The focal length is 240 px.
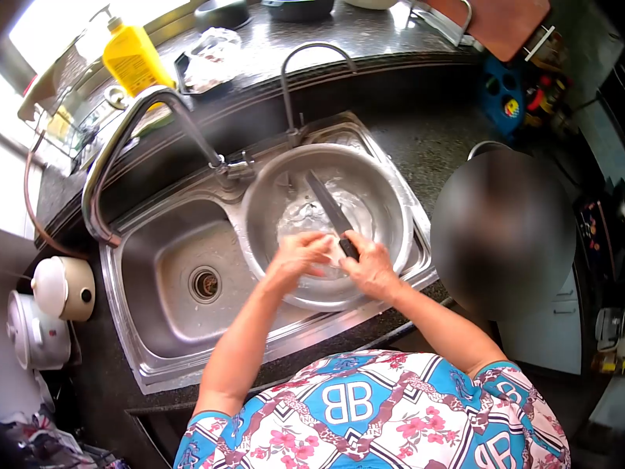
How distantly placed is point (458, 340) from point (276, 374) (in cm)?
33.6

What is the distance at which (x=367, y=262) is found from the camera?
13.21 inches

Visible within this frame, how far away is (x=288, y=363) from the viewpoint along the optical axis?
415 mm

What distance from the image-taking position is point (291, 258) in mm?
339

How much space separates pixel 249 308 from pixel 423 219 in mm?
390

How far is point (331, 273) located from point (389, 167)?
26.4cm

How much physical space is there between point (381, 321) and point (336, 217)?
0.717ft

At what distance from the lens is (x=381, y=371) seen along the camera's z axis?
210 mm

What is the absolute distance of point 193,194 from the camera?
507mm

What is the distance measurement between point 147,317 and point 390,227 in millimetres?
710

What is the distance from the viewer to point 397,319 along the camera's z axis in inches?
17.02

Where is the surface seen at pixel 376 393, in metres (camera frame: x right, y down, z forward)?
(0.061, 0.150, 0.184)

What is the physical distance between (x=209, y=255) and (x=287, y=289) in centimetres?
41.2

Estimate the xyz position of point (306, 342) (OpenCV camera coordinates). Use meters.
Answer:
(-0.012, 0.204, 0.423)

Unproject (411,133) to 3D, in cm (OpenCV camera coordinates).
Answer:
(24.7, -25.3, 52.8)

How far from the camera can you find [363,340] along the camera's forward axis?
16.62 inches

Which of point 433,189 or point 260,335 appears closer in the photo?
point 260,335

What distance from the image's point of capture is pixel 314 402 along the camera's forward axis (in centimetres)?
18.7

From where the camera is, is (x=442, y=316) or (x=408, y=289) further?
(x=408, y=289)

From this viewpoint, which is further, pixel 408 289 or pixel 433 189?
pixel 433 189

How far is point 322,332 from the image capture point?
0.43 meters

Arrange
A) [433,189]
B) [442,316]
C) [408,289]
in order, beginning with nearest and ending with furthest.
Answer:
[442,316] < [408,289] < [433,189]

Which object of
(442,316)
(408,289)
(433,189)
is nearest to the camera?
(442,316)
